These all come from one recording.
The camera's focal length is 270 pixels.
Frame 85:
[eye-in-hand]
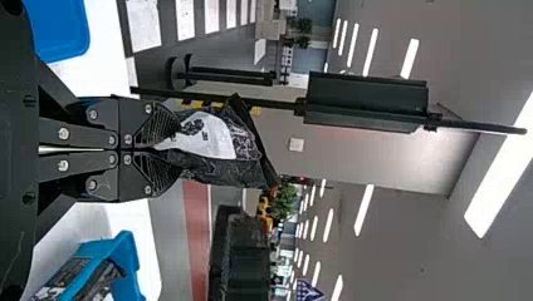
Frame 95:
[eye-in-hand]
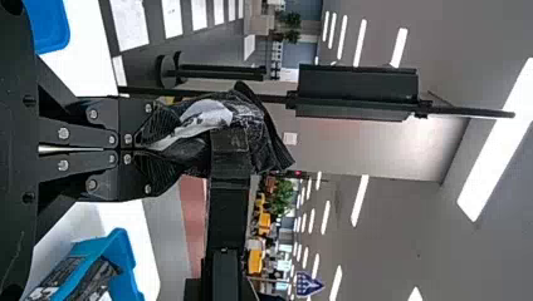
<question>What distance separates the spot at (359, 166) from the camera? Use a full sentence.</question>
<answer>The spot at (359, 166) appears at a camera distance of 2.66 metres.</answer>
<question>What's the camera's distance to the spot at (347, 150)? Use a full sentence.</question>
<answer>Looking through the camera, the spot at (347, 150) is about 2.59 metres away.</answer>
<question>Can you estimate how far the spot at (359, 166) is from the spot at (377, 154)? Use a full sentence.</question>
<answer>The actual distance between the spot at (377, 154) and the spot at (359, 166) is close to 0.21 metres.</answer>
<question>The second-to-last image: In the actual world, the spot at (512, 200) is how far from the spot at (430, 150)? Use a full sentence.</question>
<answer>Measured point to point, the spot at (512, 200) and the spot at (430, 150) are 0.69 metres apart.</answer>
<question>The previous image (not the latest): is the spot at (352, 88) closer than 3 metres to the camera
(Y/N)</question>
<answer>Y.</answer>
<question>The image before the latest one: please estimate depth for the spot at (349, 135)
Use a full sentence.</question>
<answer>Measured from the camera, the spot at (349, 135) is 2.49 metres away.</answer>
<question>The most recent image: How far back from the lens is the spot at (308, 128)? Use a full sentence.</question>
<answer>The camera sees the spot at (308, 128) at a depth of 2.53 metres.</answer>
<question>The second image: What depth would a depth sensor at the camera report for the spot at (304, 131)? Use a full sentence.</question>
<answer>The distance from the camera to the spot at (304, 131) is 2.54 metres.</answer>
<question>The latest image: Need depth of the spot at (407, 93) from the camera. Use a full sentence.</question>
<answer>Along the camera's viewing axis, the spot at (407, 93) is 1.56 metres out.</answer>
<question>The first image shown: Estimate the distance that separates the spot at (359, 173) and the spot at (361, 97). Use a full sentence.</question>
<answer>The spot at (359, 173) and the spot at (361, 97) sit about 1.18 metres from each other.</answer>
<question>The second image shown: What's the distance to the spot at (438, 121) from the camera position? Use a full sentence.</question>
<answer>The camera is separated from the spot at (438, 121) by 2.39 metres.</answer>
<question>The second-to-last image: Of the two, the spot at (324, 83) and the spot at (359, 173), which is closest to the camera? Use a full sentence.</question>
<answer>Of the spot at (324, 83) and the spot at (359, 173), the lower depth value goes to the spot at (324, 83).</answer>
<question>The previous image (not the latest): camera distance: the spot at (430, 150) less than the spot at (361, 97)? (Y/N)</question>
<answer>N.</answer>
